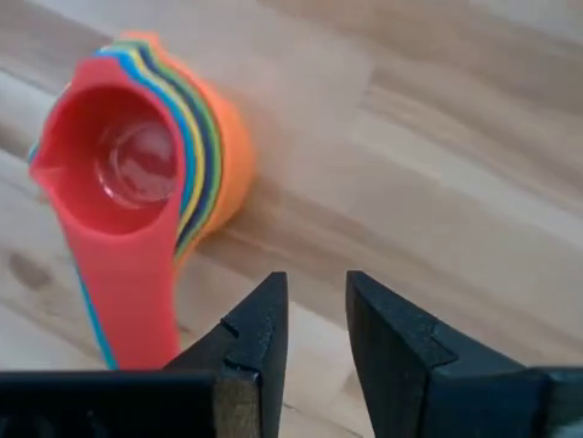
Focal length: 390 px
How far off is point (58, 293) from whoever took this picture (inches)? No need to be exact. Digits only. 10
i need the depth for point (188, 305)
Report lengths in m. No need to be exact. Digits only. 0.23
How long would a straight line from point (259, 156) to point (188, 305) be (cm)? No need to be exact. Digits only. 9
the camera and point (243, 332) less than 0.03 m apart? nope
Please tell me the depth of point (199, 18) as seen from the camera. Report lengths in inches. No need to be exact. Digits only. 8
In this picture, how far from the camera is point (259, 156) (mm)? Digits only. 206
